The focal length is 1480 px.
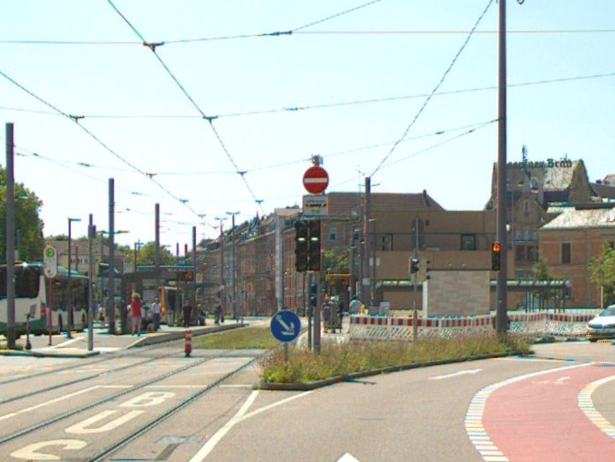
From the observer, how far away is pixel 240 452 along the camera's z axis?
54.0 feet

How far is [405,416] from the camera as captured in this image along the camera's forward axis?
22.4m

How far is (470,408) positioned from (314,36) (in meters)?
6.38

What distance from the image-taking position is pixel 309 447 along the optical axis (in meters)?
17.0

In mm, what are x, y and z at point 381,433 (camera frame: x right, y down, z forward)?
(960, 2506, 19257)

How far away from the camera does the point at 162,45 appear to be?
2476 cm

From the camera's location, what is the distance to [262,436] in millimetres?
18414

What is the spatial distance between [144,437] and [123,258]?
6250 centimetres

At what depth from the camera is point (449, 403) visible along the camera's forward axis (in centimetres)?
2488

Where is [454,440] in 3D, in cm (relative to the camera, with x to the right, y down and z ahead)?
(182, 247, 1824)

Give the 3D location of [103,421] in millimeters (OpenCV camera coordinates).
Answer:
(-2838, 2539, 20754)

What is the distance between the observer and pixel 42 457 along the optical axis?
1580cm

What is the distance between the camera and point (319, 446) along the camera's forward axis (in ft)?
56.6

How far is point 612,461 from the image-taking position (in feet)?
51.6
